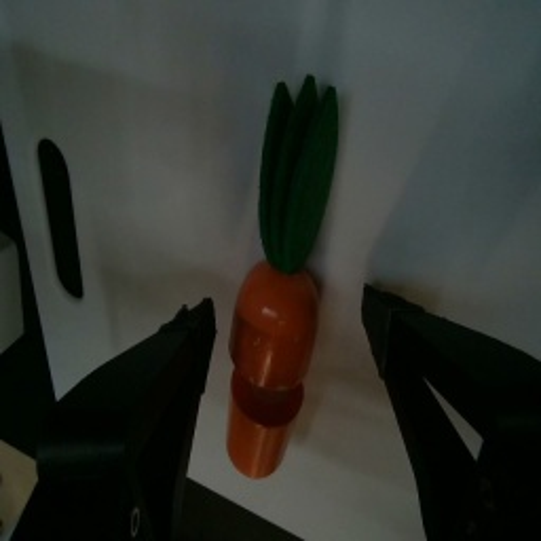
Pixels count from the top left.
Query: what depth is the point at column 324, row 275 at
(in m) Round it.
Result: 0.13 m
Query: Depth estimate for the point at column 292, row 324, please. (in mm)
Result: 113 mm
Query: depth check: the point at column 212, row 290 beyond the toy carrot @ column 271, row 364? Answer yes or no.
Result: Yes
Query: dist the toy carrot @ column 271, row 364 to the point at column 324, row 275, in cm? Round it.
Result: 3 cm
